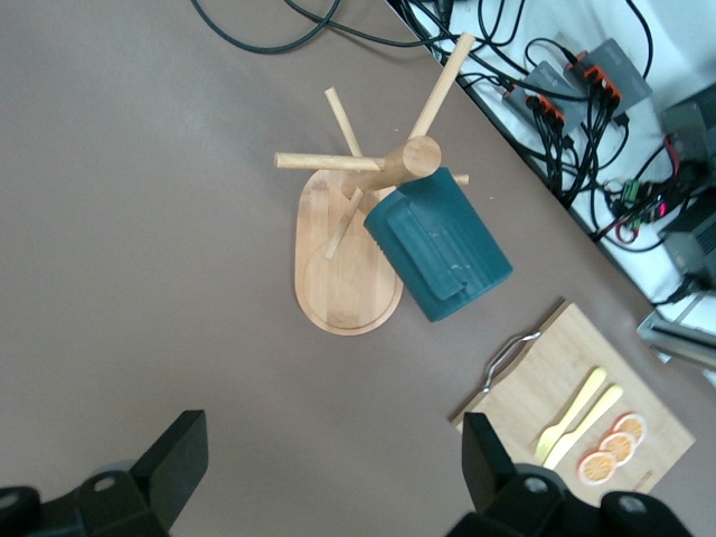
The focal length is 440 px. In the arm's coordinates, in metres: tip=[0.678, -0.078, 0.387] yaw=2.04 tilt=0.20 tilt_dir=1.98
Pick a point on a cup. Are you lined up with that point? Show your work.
Cup: pixel (439, 260)
Going straight down, the gripper lands at: (293, 293)
Offset right in the picture ≈ 0.092 m
Offset up in the picture ≈ 0.057 m
Picture right, in the arm's axes = (cos(yaw), sin(yaw)) = (cos(2.04), sin(2.04)) = (-0.452, 0.892)
Picture up, in the arm's axes = (-sin(yaw), cos(yaw)) = (-0.892, -0.452)
Move = offset right × picture right + offset up × picture up = 0.092 × (-0.452, 0.892) + 0.057 × (-0.892, -0.452) = (-0.092, 0.056) m
Target = tip + move = (0.678, -0.078) + (-0.092, 0.056) = (0.586, -0.022) m
Length of the move = √((-0.092)² + 0.056²) = 0.108 m
Lined up (within 0.02 m)? 0.108 ≥ 0.02, so no
